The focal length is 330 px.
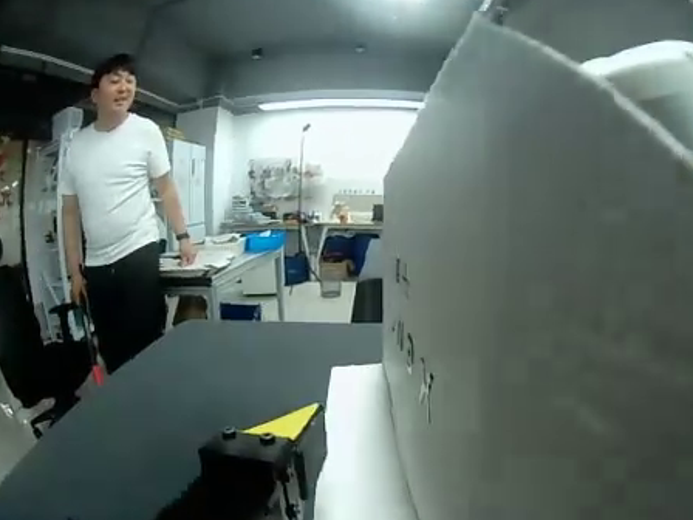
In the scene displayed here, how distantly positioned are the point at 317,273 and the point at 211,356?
354.7cm

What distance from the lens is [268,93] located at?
410.3cm

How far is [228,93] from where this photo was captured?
410.8cm

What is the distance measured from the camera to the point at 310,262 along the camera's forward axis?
4.316 meters

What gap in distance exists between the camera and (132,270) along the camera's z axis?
3.550ft

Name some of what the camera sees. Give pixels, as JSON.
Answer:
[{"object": "raised white box panel", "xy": [565, 331]}]

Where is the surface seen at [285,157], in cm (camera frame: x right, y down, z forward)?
(-93.6, -153.7, 465.0)

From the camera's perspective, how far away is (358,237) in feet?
13.898

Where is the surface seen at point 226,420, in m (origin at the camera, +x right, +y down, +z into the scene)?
(-0.167, 0.205, 0.375)

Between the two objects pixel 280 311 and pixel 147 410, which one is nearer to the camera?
pixel 147 410

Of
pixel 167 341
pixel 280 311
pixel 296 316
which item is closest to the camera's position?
pixel 167 341

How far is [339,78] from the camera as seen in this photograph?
13.180 feet

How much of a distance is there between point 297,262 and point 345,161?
5.325 ft

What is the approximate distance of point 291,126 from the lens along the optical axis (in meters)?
4.604

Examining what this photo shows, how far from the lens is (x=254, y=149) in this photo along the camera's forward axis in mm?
4654

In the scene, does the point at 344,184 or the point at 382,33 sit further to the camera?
the point at 344,184

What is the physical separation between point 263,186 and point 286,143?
2.390 ft

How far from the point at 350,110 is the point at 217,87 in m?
2.054
